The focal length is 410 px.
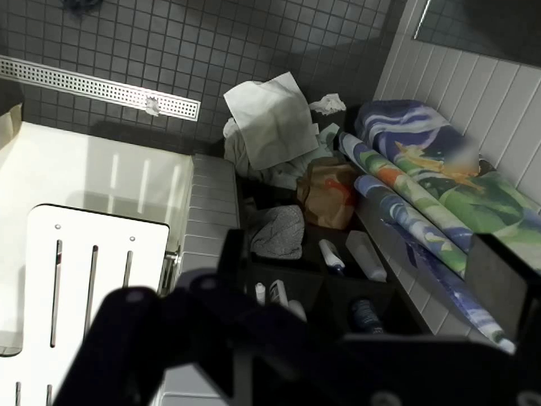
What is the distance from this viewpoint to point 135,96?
1469 millimetres

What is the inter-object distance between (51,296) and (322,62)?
1156 millimetres

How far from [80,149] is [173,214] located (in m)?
0.419

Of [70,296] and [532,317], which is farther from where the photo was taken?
[70,296]

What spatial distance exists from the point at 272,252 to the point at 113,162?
0.768m

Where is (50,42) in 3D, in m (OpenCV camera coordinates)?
(-0.708, -0.517, 1.358)

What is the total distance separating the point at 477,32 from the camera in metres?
1.445

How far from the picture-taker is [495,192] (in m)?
0.782

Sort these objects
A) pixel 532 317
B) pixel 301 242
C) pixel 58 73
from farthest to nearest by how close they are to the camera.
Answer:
1. pixel 58 73
2. pixel 301 242
3. pixel 532 317

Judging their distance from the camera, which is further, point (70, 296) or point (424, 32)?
point (424, 32)

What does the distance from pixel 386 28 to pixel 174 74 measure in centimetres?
76.3

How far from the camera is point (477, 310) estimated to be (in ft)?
2.004

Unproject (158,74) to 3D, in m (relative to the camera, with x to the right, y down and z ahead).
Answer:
(-0.386, -0.443, 1.442)

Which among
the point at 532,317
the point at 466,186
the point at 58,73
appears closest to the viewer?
the point at 532,317

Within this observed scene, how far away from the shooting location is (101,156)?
1.559m

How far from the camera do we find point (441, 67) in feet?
3.724

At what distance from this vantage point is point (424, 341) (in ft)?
0.311

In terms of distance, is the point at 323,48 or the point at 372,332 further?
the point at 323,48

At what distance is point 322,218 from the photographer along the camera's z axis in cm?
137.2

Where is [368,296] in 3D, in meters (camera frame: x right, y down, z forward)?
(0.265, 0.251, 1.104)

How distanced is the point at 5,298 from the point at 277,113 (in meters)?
1.358

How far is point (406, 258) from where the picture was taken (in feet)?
3.672

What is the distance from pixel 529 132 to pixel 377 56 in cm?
82.0
